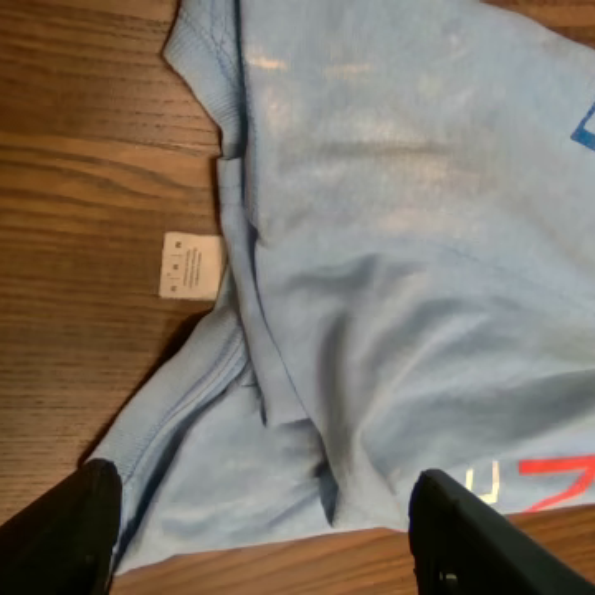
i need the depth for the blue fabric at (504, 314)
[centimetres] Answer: 24.9 centimetres
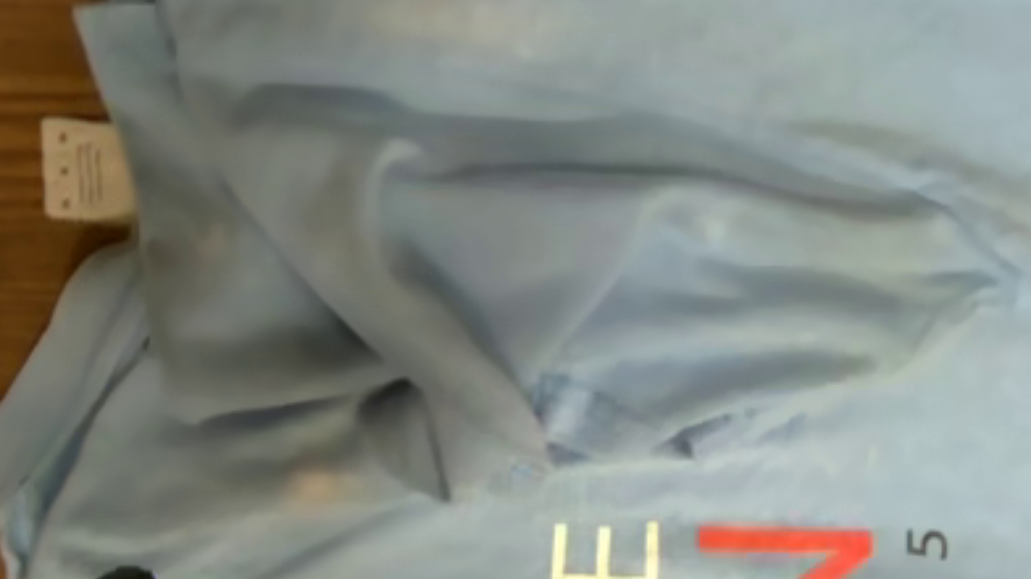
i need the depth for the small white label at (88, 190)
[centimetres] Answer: 22.4 centimetres
